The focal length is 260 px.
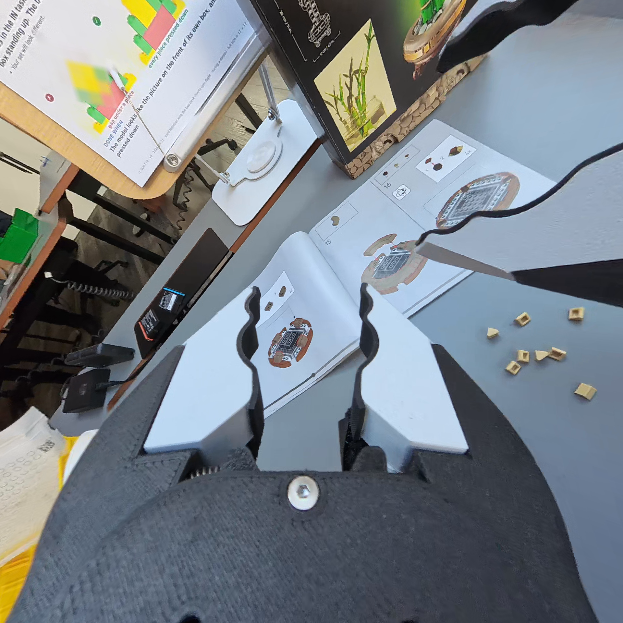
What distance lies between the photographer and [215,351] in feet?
0.294

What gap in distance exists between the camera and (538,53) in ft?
0.863

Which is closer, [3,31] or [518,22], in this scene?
[518,22]

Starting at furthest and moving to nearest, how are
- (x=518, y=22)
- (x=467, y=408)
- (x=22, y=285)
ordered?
(x=22, y=285) > (x=518, y=22) > (x=467, y=408)

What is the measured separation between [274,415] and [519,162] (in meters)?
0.350

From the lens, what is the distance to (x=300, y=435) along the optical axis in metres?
0.272

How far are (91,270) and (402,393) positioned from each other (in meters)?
2.254

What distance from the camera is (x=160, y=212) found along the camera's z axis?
2357mm

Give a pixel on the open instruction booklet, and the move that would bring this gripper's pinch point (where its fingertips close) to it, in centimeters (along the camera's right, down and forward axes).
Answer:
(313, 290), offset (0.3, -1.0, 15.1)

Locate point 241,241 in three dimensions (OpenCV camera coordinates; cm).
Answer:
(-11.8, -11.7, 44.0)

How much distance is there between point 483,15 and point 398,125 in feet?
0.807

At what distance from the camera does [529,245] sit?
0.258ft

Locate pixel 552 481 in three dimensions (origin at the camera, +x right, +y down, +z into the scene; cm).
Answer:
(15.9, 11.2, 17.2)

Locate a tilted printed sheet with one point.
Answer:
[118, 67]

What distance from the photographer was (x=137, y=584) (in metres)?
0.040

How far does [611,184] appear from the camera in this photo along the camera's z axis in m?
0.060

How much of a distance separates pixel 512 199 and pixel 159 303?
52.9cm

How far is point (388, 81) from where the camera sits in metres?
0.267

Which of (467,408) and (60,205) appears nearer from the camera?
(467,408)
